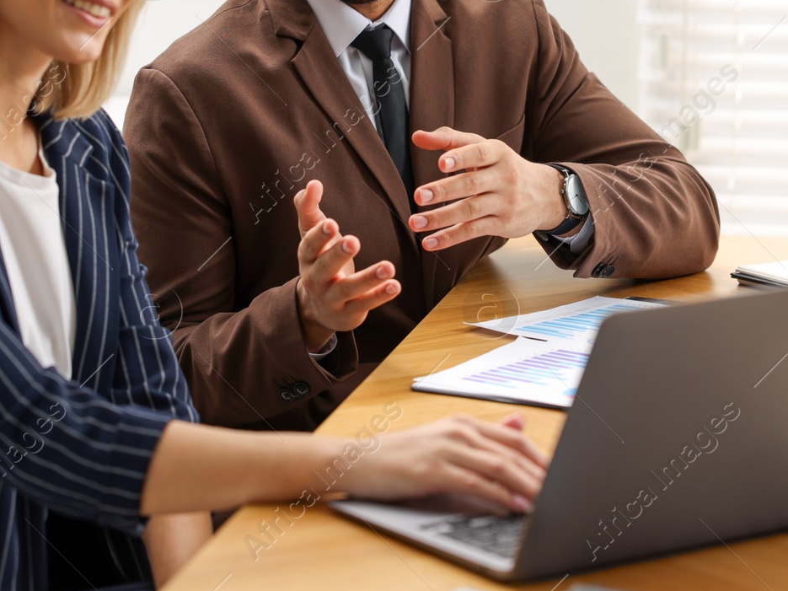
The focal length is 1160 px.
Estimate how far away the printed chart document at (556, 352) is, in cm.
119.0
